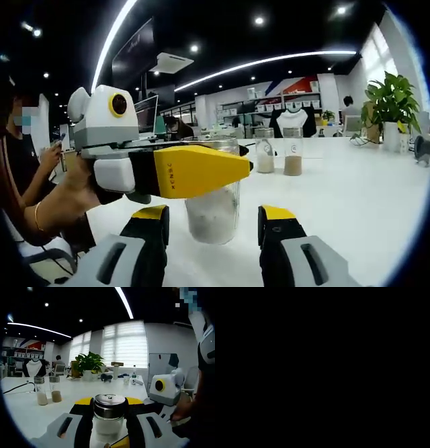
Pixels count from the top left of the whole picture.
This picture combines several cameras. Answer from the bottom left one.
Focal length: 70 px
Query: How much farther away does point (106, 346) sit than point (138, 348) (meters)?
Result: 0.54 m
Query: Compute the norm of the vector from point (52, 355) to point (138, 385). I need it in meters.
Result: 5.40 m
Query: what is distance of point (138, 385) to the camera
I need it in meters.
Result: 0.66 m
